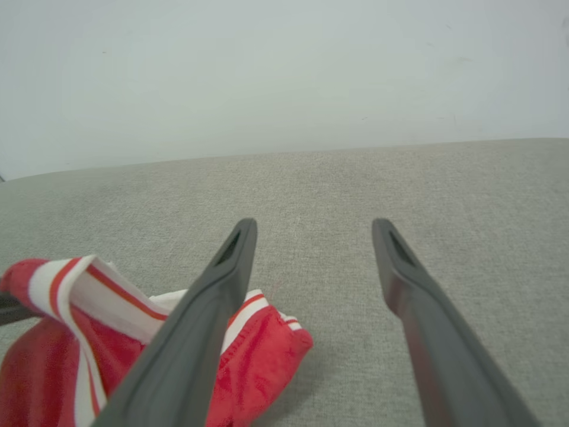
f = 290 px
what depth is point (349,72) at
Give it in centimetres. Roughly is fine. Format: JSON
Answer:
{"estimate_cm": 49}
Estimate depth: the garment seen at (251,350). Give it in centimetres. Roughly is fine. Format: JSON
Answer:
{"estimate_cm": 16}
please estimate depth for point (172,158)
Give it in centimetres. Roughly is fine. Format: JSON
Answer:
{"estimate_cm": 69}
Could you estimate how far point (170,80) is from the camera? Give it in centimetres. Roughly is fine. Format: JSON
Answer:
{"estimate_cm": 57}
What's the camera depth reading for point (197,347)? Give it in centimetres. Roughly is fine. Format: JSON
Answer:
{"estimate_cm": 6}
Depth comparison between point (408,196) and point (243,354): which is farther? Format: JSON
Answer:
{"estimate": "point (408,196)"}
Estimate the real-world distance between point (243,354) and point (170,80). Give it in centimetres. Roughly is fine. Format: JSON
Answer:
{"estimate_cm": 57}
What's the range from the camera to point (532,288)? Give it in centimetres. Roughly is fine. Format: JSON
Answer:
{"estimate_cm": 18}
